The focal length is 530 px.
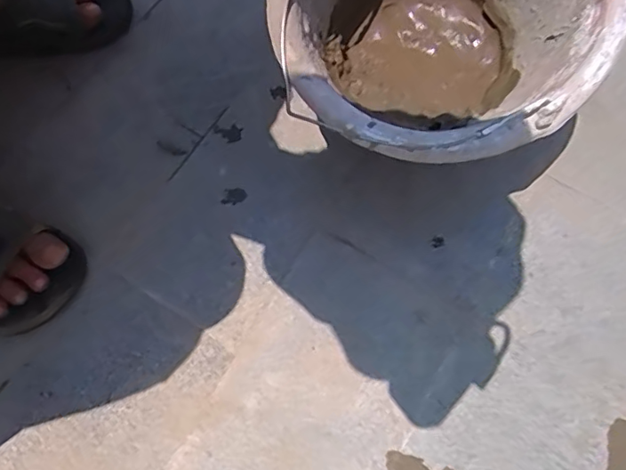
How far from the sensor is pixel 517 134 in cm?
38.8

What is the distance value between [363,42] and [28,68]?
361 mm

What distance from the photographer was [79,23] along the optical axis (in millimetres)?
558

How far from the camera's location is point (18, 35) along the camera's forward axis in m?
0.534

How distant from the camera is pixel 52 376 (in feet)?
1.498

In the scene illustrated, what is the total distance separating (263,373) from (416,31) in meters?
0.379

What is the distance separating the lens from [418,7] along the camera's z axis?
1.826 ft

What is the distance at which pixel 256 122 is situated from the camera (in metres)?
0.547

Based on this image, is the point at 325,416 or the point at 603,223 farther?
the point at 603,223

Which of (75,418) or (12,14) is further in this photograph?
(12,14)

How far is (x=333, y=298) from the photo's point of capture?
0.492 metres

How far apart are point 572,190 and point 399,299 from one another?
20.8 cm

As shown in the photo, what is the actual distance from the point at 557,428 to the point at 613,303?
125 millimetres

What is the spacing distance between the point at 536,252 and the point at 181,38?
43.9 cm

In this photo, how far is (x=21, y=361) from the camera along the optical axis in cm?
45.9

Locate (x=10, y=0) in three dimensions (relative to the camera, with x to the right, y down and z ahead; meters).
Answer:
(-0.323, -0.250, 0.528)

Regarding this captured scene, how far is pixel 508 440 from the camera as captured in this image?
1.508 feet

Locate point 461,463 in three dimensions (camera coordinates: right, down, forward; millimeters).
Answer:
(118, 181, 453)

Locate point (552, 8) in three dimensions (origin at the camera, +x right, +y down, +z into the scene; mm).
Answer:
(207, -197, 461)

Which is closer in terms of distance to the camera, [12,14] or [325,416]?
[325,416]

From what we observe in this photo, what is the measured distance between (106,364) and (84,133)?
0.242 meters
